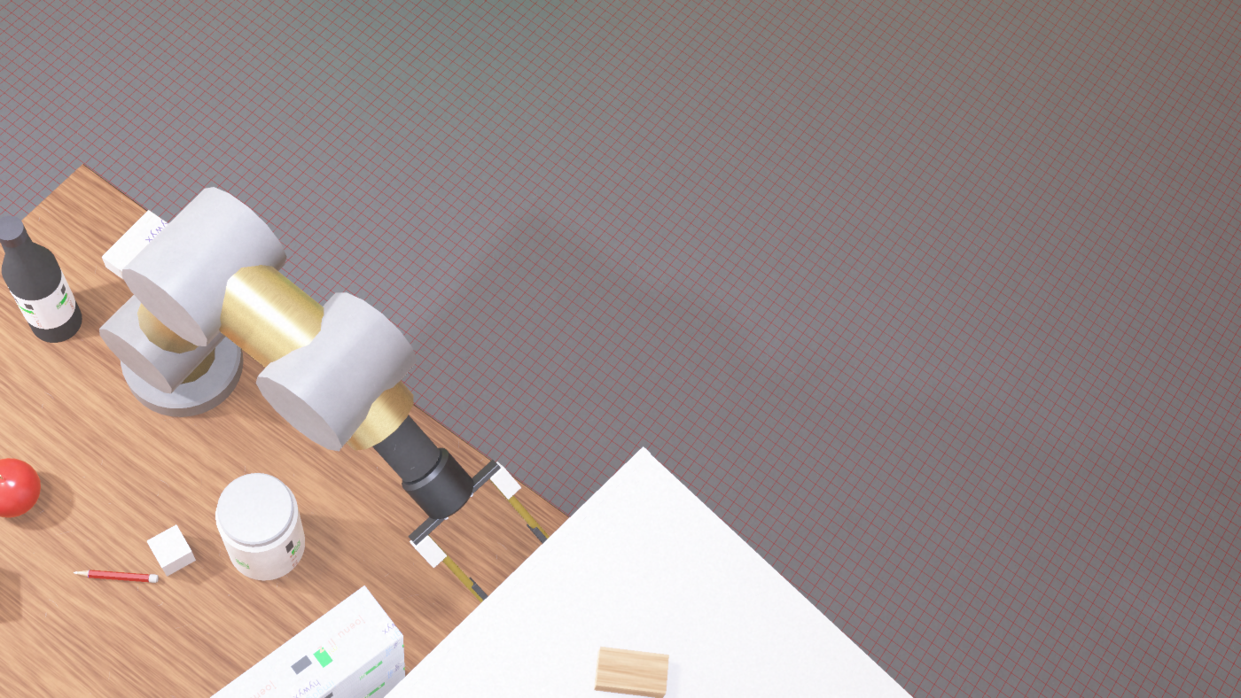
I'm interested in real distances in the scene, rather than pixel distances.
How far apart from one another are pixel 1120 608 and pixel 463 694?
6.359 ft

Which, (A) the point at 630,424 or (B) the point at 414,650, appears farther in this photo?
(A) the point at 630,424

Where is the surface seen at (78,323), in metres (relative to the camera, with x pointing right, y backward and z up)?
(-0.651, -1.808, 0.030)

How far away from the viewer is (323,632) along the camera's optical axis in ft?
4.554

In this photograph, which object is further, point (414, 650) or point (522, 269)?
point (522, 269)

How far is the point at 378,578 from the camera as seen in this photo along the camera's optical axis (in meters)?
1.734

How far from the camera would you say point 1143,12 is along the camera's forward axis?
3.399 meters

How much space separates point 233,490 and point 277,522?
0.195 ft

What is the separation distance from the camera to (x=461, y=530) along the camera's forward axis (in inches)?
69.66

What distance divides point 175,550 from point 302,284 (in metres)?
1.247

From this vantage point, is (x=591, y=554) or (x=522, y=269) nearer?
(x=591, y=554)

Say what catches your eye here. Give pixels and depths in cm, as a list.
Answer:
- pencil (119, 576): 169.1 cm
- block (631, 672): 119.3 cm

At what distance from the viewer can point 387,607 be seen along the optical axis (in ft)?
5.648

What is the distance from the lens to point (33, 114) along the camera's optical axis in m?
2.957

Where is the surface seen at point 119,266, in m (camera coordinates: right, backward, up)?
(-0.608, -1.824, 0.100)

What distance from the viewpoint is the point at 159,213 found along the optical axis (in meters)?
2.901

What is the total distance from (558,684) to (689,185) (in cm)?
197.0

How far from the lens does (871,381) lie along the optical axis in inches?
115.55
